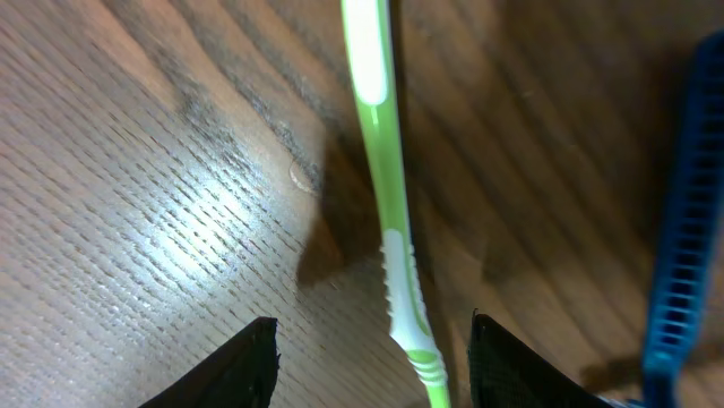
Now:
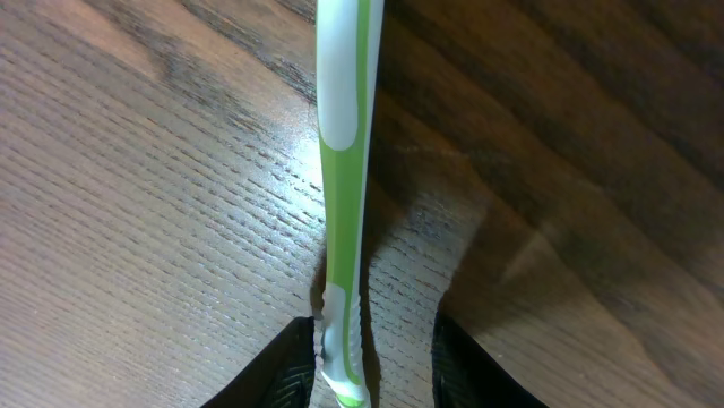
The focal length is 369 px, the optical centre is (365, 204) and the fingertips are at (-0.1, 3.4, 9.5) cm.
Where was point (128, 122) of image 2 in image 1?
[130, 136]
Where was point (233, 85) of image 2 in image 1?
[237, 132]
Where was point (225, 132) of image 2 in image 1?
[217, 164]
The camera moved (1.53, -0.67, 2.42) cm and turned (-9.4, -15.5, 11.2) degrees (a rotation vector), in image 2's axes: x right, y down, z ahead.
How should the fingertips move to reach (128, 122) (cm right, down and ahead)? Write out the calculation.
Match in image 1: (130, 136)
Lens distortion: small
With the camera's turn undone = (130, 136) rotated by (9.4, 15.5, -11.2) degrees = (234, 118)
Shift in x = 234 − 128 = 106 px
Pixels from centre = 234 − 365 = -131 px
Depth = (focal length × move right − pixels from centre × move ahead) / shift = (369 × 1.53 − (-131) × 2.42) / 106 = (564.57 − (-317.02)) / 106 = 881.59 / 106 = 8.3 cm
Right of the camera = (x − centre x) × depth / focal length = (128 − 365) × 8.3 / 369 = -5.3 cm
Down from the camera = (y − centre y) × depth / focal length = (122 − 204) × 8.3 / 369 = -1.8 cm
Offset = (right, down, depth) − fingertips = (-5.3, -1.8, 8.3) − (-0.1, 3.4, 9.5) = (-5.2, -5.2, -1.2) cm
If I closed now, would that point be between the fingertips? no
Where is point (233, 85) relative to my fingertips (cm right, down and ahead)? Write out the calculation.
Match in image 1: (237, 132)
Lens distortion: small
With the camera's turn undone = (237, 132) rotated by (9.4, 15.5, -11.2) degrees = (321, 90)
Shift in x = 321 − 233 = 88 px
Pixels from centre = 321 − 365 = -44 px
Depth = (focal length × move right − pixels from centre × move ahead) / shift = (369 × 1.53 − (-44) × 2.42) / 88 = (564.57 − (-106.48)) / 88 = 671.05 / 88 = 7.6 cm
Right of the camera = (x − centre x) × depth / focal length = (233 − 365) × 7.6 / 369 = -2.7 cm
Down from the camera = (y − centre y) × depth / focal length = (85 − 204) × 7.6 / 369 = -2.5 cm
Offset = (right, down, depth) − fingertips = (-2.7, -2.5, 7.6) − (-0.1, 3.4, 9.5) = (-2.6, -5.9, -1.9) cm
If I closed now, would that point be between the fingertips? no
